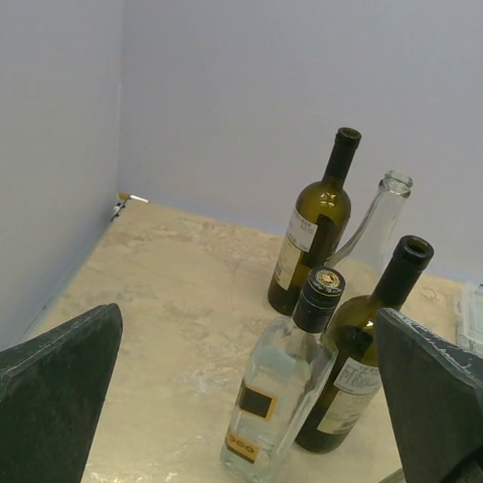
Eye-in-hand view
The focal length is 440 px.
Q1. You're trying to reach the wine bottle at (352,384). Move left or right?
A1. Right

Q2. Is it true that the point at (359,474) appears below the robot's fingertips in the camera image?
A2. Yes

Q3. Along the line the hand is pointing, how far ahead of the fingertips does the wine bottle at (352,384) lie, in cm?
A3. 9.7 centimeters

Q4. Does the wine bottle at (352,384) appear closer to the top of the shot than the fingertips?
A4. No

